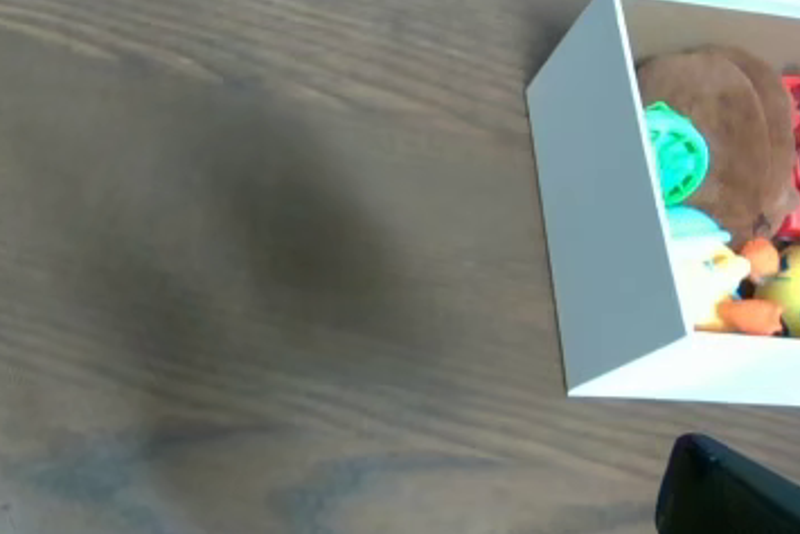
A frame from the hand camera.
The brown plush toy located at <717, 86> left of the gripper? No.
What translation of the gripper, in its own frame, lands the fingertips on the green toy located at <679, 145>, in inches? In gripper coordinates, the offset from the fingertips to the green toy located at <679, 145> is 7.1 inches right, 2.0 inches down and 10.1 inches forward.
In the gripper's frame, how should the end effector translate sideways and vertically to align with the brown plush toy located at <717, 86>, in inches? It's 8.1 inches right and 1.1 inches down in the gripper's frame.
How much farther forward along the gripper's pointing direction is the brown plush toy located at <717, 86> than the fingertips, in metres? 0.282 metres or so.
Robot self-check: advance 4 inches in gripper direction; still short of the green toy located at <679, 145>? Yes.
